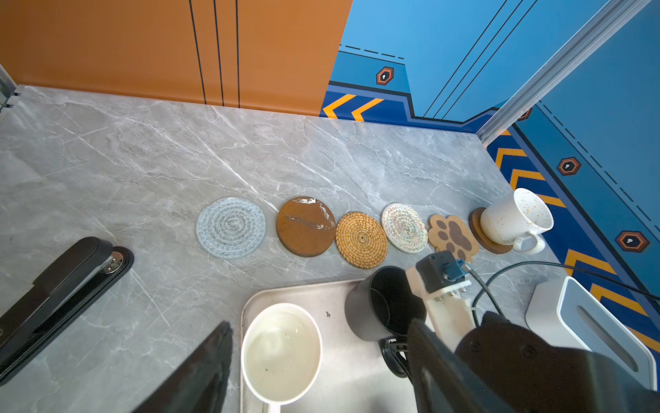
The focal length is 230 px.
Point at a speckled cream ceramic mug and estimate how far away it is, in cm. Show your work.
Pixel: (516, 220)
Opposite edges: (507, 244), (530, 190)
Size in the image = √((530 - 507)² + (244 - 190)²) = 59 px
Actual size ≈ 12.0 cm
Distance from the camera = focal length × actual size / size in the image = 230 × 12.0 / 59 = 46.8 cm
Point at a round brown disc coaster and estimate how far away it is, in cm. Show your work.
Pixel: (306, 220)
Opposite edges: (276, 220), (335, 233)
Size in the image = √((335 - 276)² + (233 - 220)²) = 60 px
Actual size ≈ 10.7 cm
Distance from the camera = focal length × actual size / size in the image = 230 × 10.7 / 60 = 41.0 cm
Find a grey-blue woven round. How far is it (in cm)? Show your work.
Pixel: (230, 228)
Opposite edges: (196, 227), (265, 227)
Size in the image = 265 - 196 = 69 px
Actual size ≈ 10.8 cm
Distance from the camera = focal length × actual size / size in the image = 230 × 10.8 / 69 = 36.0 cm
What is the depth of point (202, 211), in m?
0.385
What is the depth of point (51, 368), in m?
0.256
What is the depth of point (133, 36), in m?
0.408
